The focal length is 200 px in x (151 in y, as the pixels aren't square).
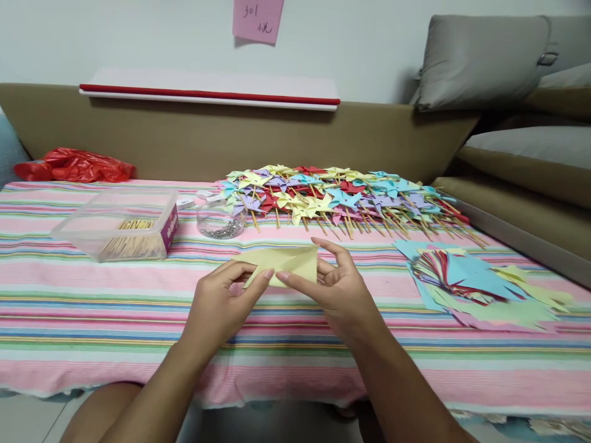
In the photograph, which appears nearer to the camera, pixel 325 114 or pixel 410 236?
pixel 410 236

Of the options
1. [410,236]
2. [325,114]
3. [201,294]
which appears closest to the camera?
[201,294]

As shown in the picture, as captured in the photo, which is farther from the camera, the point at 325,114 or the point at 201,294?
the point at 325,114

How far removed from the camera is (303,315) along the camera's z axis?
0.312 meters

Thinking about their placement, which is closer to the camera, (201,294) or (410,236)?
(201,294)

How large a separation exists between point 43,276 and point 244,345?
1.255ft

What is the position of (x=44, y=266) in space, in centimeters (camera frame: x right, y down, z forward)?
(-46.1, 11.1, 27.0)

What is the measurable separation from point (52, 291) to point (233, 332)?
1.118ft

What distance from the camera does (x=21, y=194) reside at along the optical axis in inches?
17.09

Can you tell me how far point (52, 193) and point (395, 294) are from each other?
37.99 inches

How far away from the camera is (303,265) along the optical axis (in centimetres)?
25.1

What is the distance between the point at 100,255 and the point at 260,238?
33.9 centimetres

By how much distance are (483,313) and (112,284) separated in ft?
2.042

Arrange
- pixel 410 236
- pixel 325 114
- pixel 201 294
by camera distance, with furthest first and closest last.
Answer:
pixel 325 114, pixel 410 236, pixel 201 294

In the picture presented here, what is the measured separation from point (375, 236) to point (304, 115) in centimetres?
53.8

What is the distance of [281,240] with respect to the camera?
48.4cm

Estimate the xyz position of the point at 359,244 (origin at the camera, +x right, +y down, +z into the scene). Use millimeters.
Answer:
(145, 76, 523)

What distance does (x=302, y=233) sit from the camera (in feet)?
1.701

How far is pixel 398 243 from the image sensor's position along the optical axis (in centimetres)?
55.6

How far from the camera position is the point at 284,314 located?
310mm

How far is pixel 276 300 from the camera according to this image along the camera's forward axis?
13.43 inches

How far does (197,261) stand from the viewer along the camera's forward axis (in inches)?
14.00

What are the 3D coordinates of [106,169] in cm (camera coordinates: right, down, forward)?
(-65.8, -24.6, 56.4)
